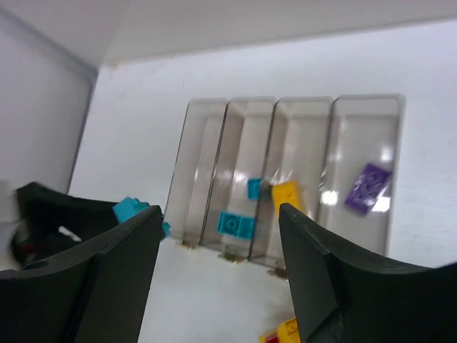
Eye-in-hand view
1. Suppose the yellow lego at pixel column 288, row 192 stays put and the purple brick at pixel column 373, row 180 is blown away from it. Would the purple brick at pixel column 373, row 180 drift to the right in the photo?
yes
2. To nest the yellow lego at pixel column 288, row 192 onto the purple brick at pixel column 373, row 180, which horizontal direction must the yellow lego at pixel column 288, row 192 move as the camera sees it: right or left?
right
